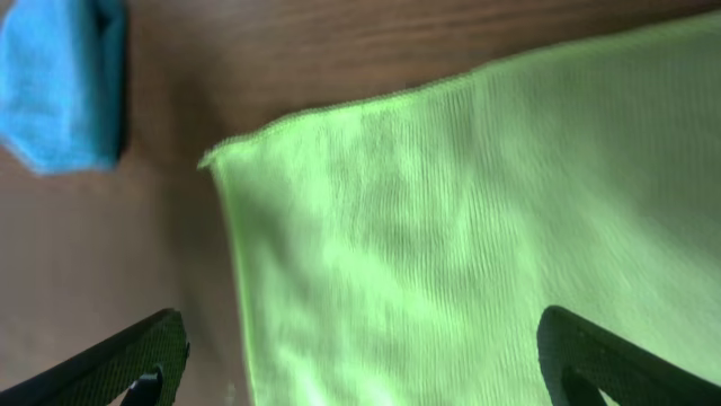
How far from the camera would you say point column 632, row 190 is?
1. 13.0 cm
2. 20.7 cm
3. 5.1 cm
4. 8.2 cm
1
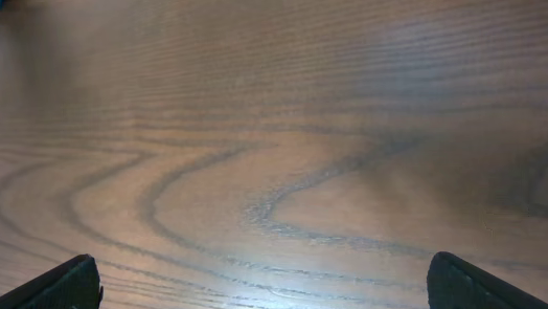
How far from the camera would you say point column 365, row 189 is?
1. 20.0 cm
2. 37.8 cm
1
